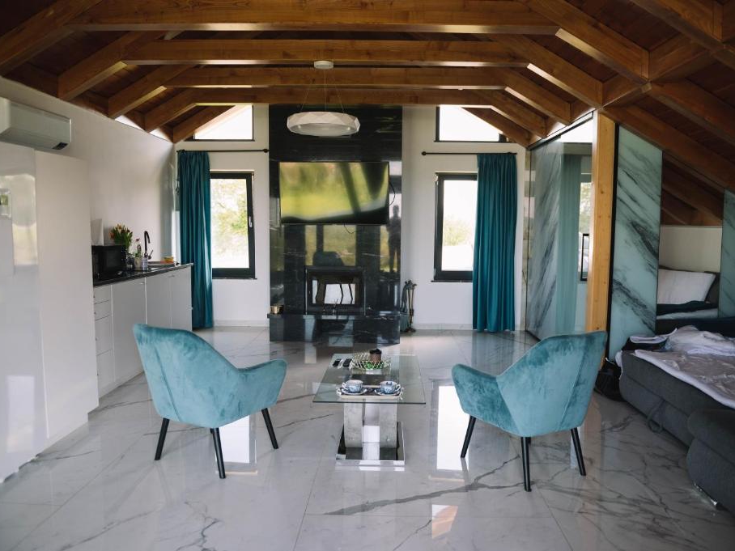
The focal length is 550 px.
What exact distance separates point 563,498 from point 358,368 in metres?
1.49

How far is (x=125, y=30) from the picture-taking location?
4228mm

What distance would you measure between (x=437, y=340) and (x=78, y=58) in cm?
470

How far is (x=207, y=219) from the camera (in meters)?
7.30

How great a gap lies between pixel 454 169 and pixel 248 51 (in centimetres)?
330

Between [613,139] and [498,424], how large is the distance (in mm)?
3007

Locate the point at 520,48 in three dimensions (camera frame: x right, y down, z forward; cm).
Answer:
(125, -187, 452)

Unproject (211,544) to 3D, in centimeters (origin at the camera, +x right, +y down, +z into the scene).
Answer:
(-68, 118, 245)

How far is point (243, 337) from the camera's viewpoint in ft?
22.6

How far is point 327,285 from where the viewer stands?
6853 millimetres

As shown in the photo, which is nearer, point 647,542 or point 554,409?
point 647,542

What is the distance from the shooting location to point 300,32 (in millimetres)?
5925

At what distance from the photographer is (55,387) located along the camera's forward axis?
139 inches

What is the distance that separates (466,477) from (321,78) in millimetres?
4210

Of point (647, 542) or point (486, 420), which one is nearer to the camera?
point (647, 542)

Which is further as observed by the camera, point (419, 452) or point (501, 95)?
point (501, 95)

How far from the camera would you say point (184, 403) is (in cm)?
310

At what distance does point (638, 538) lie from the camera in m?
2.50

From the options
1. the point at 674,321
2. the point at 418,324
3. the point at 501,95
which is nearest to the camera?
the point at 674,321

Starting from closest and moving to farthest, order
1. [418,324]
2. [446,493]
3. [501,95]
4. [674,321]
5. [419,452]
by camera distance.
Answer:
[446,493] < [419,452] < [674,321] < [501,95] < [418,324]

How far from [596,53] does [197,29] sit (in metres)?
2.82

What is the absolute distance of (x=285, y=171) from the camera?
266 inches

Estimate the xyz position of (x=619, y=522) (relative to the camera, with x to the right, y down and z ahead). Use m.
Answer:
(1.21, 1.19, 2.64)
